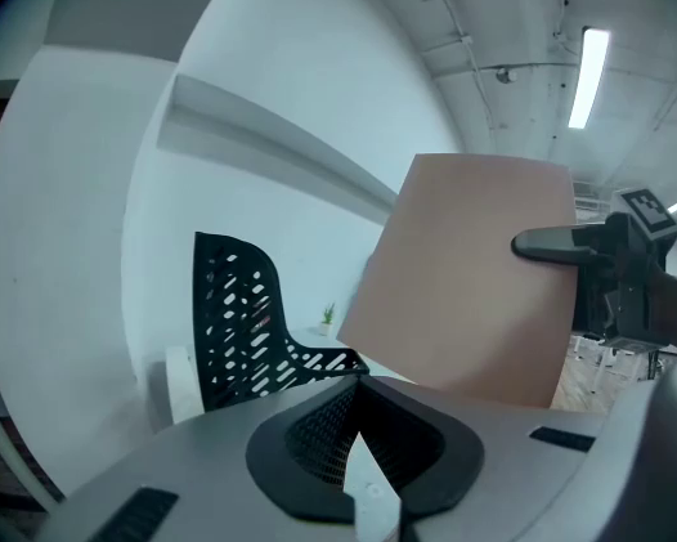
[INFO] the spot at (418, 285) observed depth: 21.3 centimetres
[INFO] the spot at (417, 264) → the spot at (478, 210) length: 10.6 centimetres
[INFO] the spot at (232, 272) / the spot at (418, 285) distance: 23.4 centimetres
